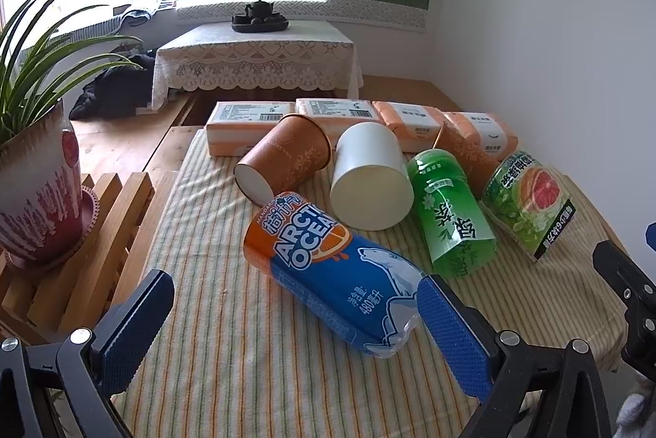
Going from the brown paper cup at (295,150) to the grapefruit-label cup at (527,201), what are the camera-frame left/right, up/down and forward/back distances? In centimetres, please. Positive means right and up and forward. +22.7, -5.0, -6.1
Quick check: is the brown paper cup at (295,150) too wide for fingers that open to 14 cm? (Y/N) N
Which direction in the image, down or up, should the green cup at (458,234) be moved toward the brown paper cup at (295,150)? up
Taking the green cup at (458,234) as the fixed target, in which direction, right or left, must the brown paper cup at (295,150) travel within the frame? right
